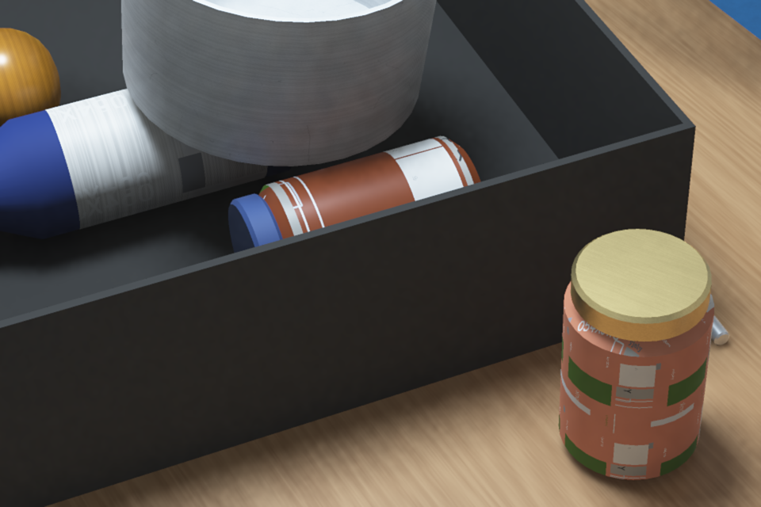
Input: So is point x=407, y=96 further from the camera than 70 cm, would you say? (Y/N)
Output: Y.
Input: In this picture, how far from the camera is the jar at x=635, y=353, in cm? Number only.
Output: 80.2
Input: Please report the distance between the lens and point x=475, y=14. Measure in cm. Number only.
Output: 110.8
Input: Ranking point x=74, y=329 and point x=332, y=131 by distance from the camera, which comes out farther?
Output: point x=332, y=131
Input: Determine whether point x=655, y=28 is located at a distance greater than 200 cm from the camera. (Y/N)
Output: N.
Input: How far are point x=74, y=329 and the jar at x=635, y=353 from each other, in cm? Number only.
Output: 25.0
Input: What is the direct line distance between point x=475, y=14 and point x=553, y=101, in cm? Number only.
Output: 10.9
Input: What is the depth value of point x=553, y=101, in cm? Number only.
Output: 102.6
